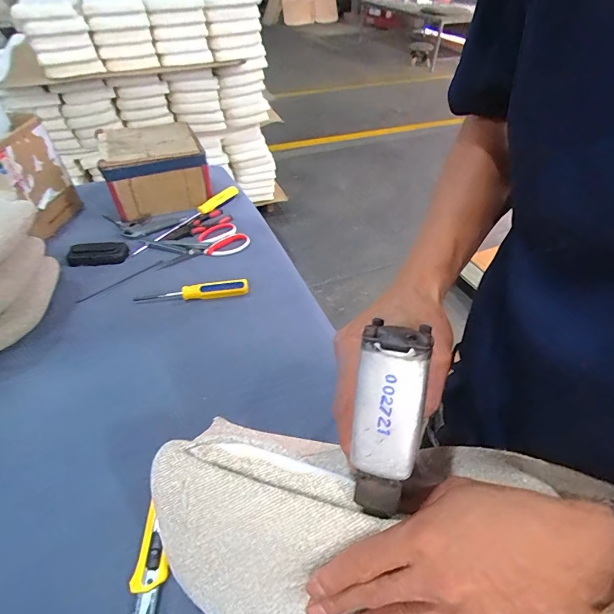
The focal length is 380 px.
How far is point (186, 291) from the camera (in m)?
0.650
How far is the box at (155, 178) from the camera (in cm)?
86.8
